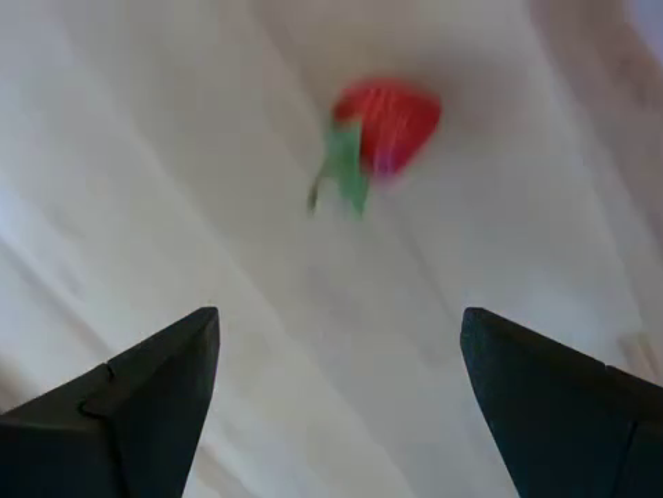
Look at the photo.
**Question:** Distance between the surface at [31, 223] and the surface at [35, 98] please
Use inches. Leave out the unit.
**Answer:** 2.2

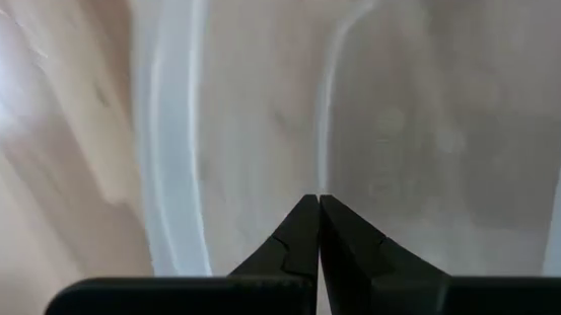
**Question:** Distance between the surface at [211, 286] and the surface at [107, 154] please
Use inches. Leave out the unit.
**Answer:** 4.2

